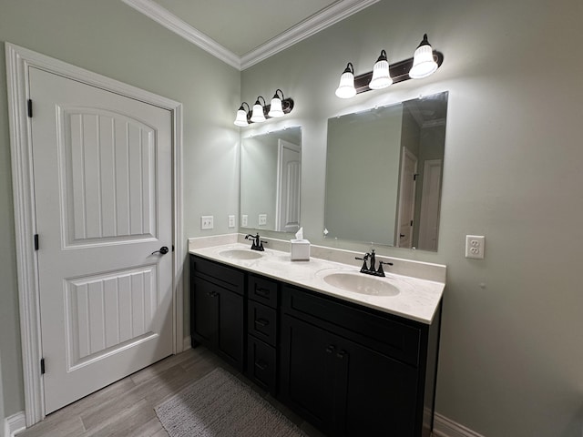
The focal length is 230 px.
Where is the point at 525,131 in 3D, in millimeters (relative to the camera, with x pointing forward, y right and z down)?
(1095, 1108, -413)

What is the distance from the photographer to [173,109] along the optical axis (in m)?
1.83

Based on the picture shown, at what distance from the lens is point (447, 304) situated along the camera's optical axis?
131cm

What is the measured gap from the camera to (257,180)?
89.7 inches

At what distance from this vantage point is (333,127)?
5.66 feet

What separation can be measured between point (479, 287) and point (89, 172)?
7.77ft

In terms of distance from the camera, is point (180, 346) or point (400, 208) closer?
point (400, 208)

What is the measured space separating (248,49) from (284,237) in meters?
1.73

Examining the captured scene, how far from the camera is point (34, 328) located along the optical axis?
4.31 feet

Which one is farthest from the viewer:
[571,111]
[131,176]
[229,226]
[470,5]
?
[229,226]

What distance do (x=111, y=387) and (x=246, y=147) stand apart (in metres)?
2.19

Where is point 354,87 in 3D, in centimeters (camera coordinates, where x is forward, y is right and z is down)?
(154, 42, -87)

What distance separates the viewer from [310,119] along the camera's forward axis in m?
1.85

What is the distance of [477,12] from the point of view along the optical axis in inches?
46.2

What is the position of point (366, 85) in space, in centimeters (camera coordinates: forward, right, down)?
(152, 50, -88)

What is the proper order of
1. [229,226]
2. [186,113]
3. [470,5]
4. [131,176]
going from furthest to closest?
[229,226] → [186,113] → [131,176] → [470,5]

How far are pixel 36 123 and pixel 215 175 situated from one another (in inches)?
44.8

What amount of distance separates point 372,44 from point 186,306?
2460mm

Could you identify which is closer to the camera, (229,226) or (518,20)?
(518,20)

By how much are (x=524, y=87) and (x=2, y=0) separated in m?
2.58

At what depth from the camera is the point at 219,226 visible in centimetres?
226

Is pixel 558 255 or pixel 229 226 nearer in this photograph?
pixel 558 255

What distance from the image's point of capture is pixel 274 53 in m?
2.02
